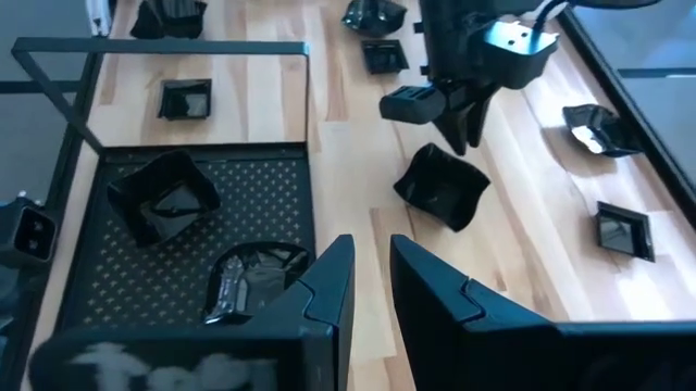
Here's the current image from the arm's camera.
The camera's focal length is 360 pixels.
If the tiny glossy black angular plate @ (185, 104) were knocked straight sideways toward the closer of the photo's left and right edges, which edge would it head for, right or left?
left
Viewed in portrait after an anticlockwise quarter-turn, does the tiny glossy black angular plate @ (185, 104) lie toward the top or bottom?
bottom
